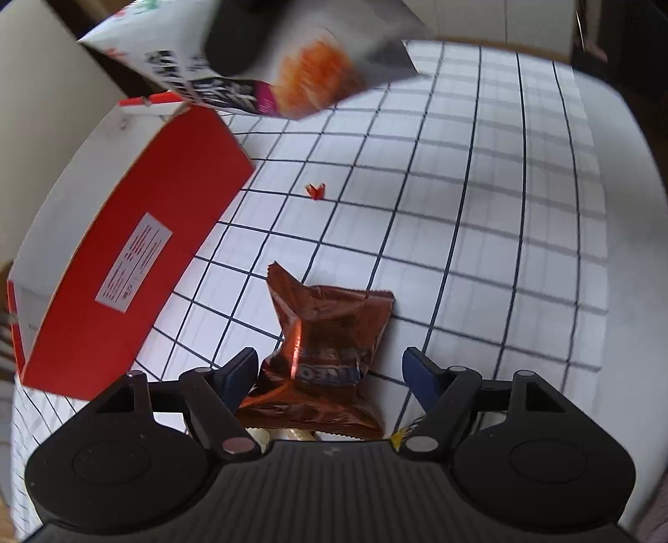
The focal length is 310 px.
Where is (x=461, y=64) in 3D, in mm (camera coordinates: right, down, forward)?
(145, -234, 261)

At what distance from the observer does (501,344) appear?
0.160 m

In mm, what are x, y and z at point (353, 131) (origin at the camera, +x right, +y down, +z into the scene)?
(22, -134, 262)

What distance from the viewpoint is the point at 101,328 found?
0.199m

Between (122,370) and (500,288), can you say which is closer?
(500,288)

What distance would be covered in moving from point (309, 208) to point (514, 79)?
257mm

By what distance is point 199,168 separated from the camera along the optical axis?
226 mm

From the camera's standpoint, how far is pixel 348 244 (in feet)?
0.716

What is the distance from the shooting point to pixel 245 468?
5.2 centimetres

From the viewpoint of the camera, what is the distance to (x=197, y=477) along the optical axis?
4.7cm

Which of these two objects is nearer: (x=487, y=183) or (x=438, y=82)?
(x=487, y=183)

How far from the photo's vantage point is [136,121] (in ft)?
1.023

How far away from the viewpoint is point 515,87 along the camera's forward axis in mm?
228

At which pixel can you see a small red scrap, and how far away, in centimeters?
[316,191], 23.9 centimeters

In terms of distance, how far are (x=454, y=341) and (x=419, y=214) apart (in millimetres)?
90

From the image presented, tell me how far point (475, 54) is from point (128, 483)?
0.423 meters

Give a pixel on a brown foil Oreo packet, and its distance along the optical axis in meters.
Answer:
(330,334), 0.141 meters

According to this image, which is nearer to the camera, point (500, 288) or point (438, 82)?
point (500, 288)

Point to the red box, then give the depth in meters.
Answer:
[138, 259], 0.211 meters

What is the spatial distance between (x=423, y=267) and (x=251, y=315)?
0.125 metres
